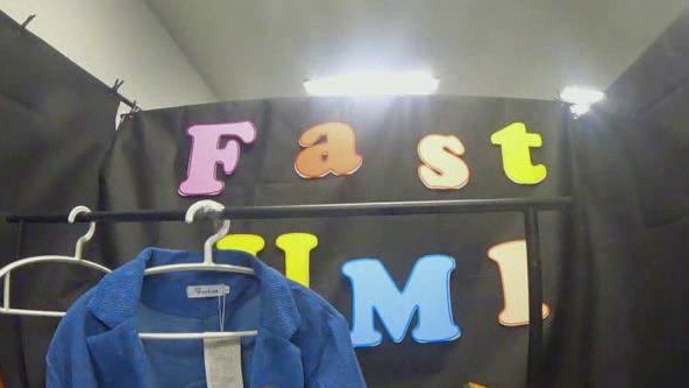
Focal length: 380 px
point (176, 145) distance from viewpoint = 1308mm
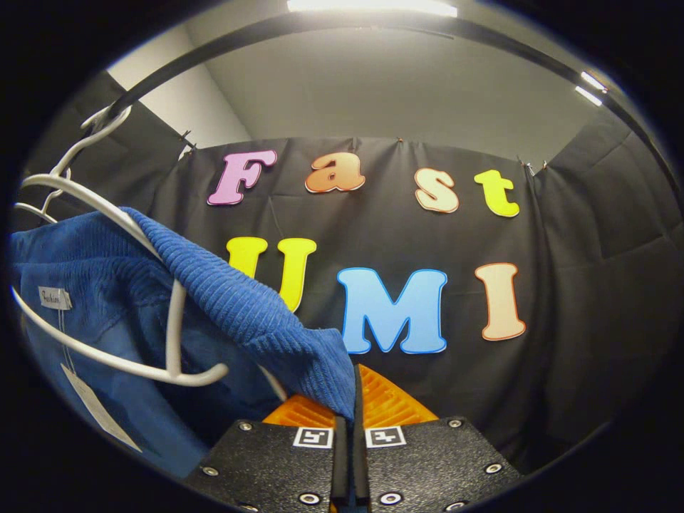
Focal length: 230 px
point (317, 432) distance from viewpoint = 62mm
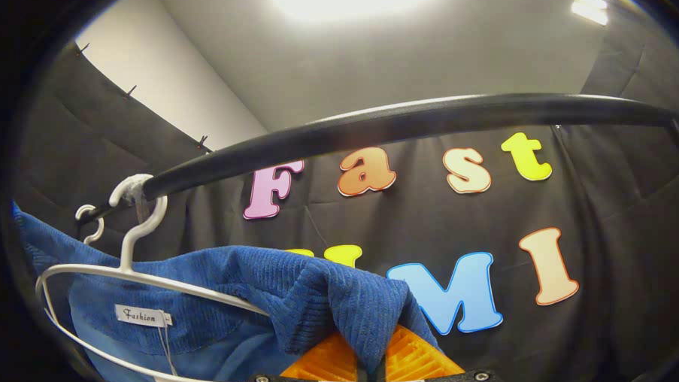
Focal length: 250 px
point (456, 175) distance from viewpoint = 832mm
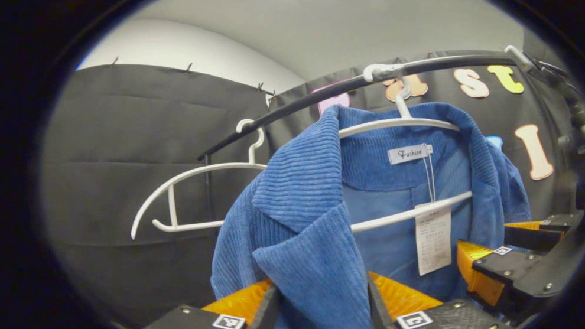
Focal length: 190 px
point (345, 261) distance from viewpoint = 84mm
